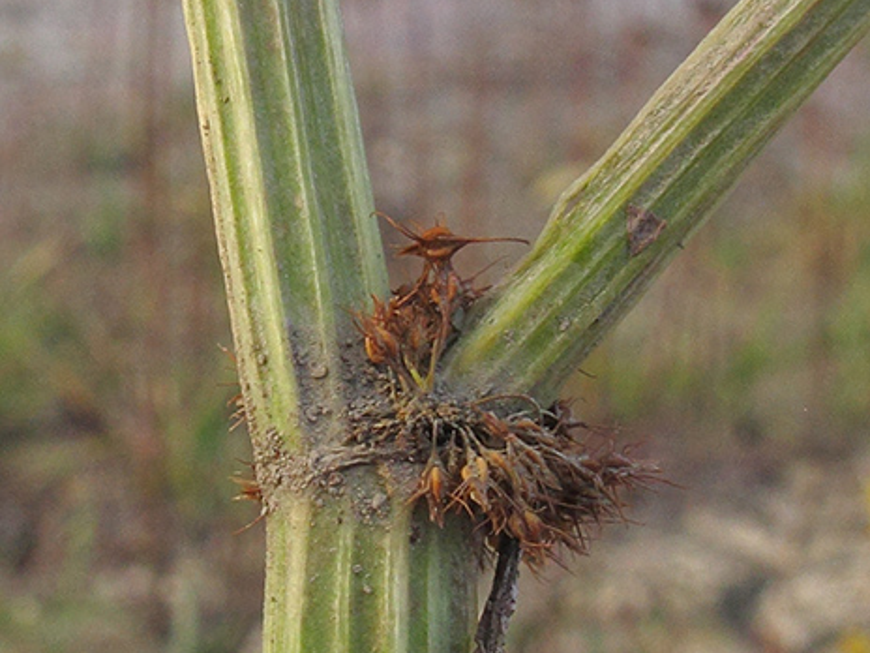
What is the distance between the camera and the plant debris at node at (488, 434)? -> Close to 17.6 centimetres.
